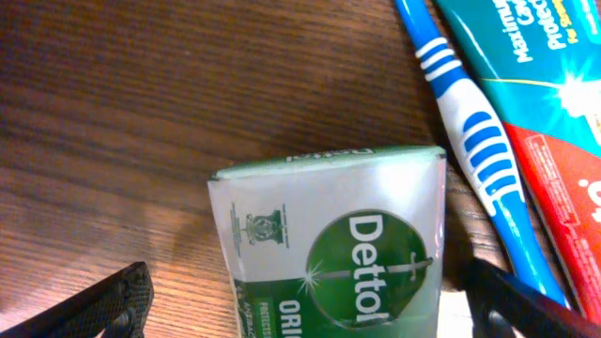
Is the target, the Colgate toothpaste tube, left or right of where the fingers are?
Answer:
Should be right.
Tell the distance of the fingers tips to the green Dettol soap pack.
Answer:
Distance is 3 cm.
